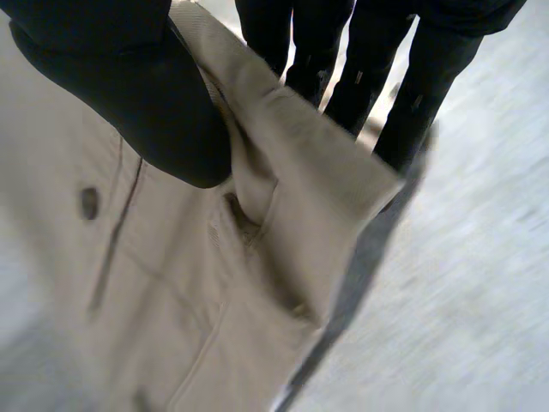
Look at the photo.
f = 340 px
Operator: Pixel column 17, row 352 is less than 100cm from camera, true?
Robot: Yes
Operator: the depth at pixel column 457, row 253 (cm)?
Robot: I'd say 54.9cm.
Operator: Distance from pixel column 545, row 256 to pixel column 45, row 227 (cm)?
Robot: Roughly 81.8cm.
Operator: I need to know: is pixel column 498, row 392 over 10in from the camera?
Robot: Yes
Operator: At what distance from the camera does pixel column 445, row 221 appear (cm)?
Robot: It's about 57.2cm away.
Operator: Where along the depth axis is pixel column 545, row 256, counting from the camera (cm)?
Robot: Somewhere near 55.2cm.
